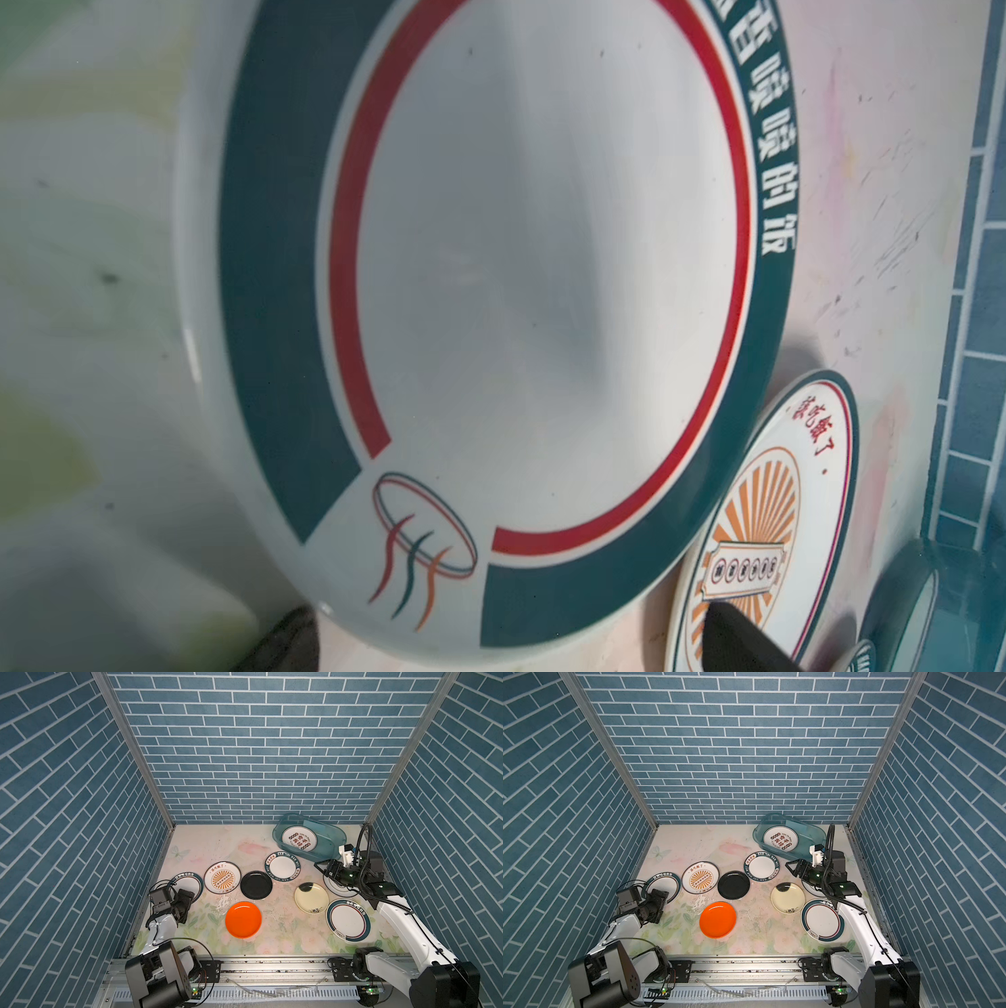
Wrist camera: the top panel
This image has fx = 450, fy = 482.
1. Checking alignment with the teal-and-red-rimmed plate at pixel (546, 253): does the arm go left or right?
Right, judging by the image.
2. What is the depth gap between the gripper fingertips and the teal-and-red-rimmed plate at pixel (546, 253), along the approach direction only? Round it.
I'd say 2in.
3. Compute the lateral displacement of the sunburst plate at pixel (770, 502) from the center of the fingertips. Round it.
Roughly 5in right for the sunburst plate at pixel (770, 502).
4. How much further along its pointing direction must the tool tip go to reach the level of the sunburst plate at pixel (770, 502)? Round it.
I'd say 4in.
